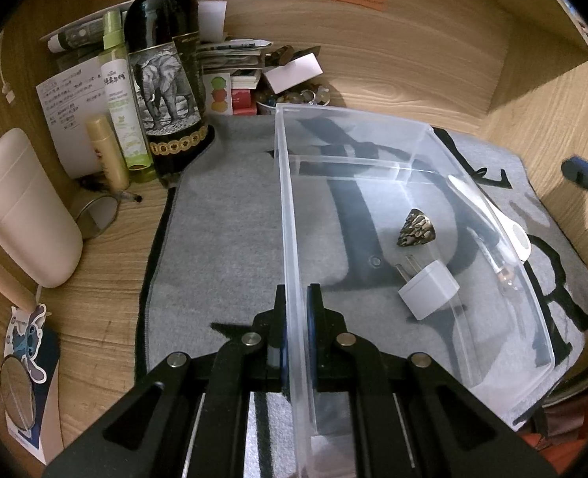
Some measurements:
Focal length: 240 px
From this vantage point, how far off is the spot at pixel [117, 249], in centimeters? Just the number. 19.2
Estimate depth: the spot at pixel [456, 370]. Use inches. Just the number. 5.3
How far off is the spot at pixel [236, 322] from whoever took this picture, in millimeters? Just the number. 155
